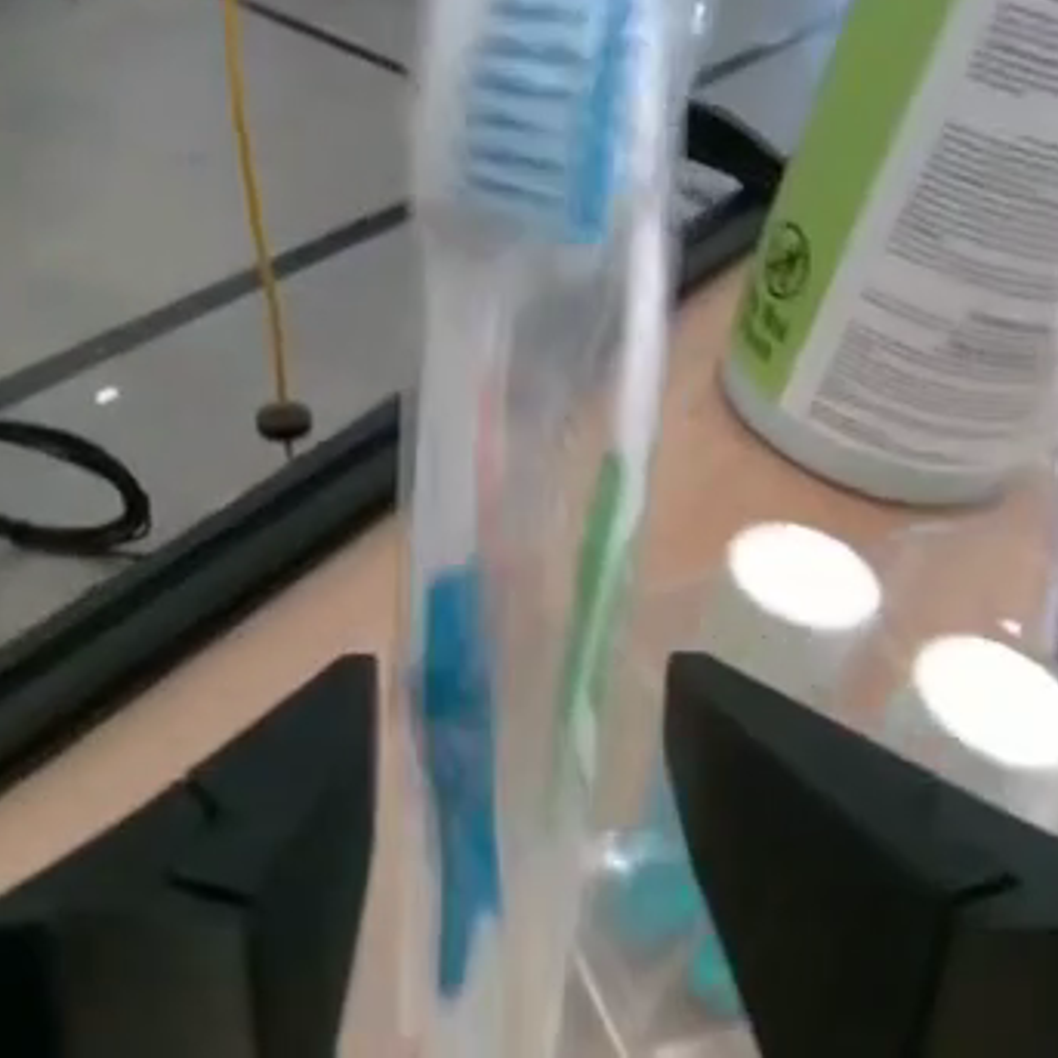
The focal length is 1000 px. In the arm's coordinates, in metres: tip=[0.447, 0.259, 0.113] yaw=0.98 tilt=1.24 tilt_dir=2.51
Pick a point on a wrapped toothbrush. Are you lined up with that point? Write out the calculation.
Wrapped toothbrush: pixel (529, 411)
Spot straight below the gripper: (482, 825)
Error right in the image: about 0.001 m
Error up in the image: about 0.029 m
Image right, in the arm's axes = (cos(yaw), sin(yaw)) = (cos(0.98), sin(0.98)) = (0.557, 0.830)
Image up, in the arm's axes = (-sin(yaw), cos(yaw)) = (-0.830, 0.557)
Move = error right * image right + error up * image up = 0.001 * (0.557, 0.830) + 0.029 * (-0.830, 0.557) = (-0.024, 0.017) m
Target = tip + move = (0.447, 0.259) + (-0.024, 0.017) = (0.423, 0.276) m
Length of the move = sqrt((-0.024)^2 + 0.017^2) = 0.029 m
Lined up (within 0.02 m)? 0.029 >= 0.02, so no
